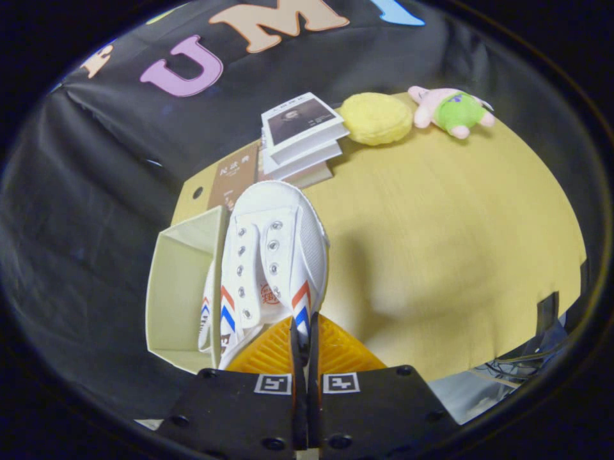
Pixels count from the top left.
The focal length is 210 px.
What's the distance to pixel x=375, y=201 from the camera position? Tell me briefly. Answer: It's about 383 millimetres away.
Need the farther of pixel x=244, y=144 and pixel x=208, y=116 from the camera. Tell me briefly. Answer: The more distant is pixel x=244, y=144.
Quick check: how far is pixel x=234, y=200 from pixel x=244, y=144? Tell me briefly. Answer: Straight line: 501 millimetres.
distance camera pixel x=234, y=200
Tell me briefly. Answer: Roughly 497 millimetres from the viewpoint.
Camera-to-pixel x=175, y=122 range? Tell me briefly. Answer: It's about 646 millimetres away.
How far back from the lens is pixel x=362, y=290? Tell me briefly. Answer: The depth is 322 millimetres.
